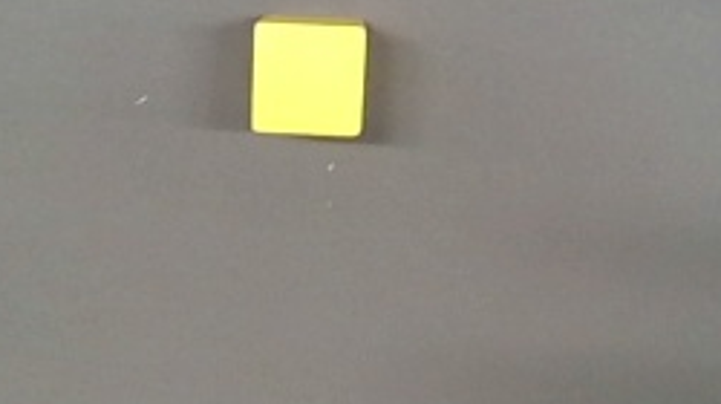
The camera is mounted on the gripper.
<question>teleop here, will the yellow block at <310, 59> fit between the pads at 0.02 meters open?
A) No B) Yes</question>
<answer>A)</answer>
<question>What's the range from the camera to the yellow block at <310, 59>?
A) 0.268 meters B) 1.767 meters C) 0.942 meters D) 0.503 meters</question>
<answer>D)</answer>
